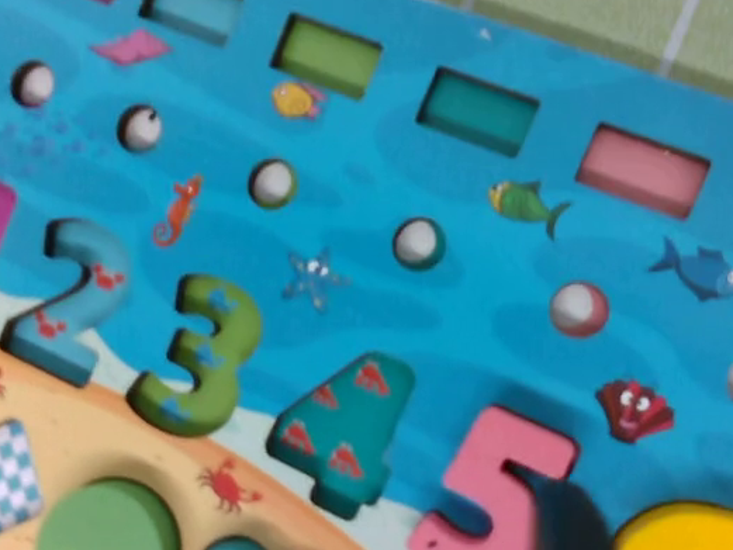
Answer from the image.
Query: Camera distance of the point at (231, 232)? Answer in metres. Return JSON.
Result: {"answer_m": 0.200}
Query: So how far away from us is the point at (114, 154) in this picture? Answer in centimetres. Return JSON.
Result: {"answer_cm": 21.0}
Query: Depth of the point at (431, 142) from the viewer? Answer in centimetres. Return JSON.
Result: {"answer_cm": 19.4}
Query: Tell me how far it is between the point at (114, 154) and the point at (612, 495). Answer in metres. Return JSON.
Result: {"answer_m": 0.140}
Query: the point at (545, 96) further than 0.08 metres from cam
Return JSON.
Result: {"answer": true}
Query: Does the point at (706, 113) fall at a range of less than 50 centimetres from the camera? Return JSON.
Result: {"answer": true}
